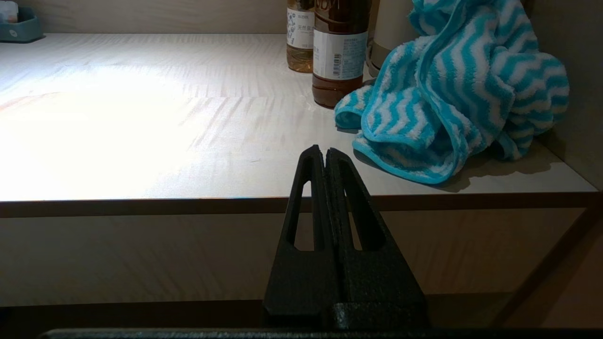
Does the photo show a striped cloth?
yes

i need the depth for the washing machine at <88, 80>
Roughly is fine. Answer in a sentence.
The camera can't see the washing machine from here.

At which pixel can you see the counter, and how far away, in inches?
<142, 141>, 13 in

